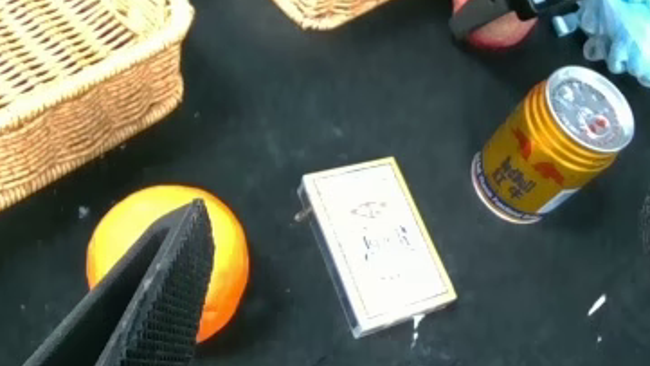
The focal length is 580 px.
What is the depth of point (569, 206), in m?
0.420
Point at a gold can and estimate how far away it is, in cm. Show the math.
Position in the image: (564, 134)
Opposite edges: (490, 208), (612, 85)
Size in pixels = sqrt((612 - 490)^2 + (208 - 85)^2) = 173 px
Actual size: about 10.6 cm
Depth = focal length * actual size / size in pixels = 580 * 10.6 / 173 = 35.5 cm
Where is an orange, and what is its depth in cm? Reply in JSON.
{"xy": [229, 287], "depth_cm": 26.0}
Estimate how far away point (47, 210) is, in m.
0.301
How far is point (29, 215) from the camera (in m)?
0.296
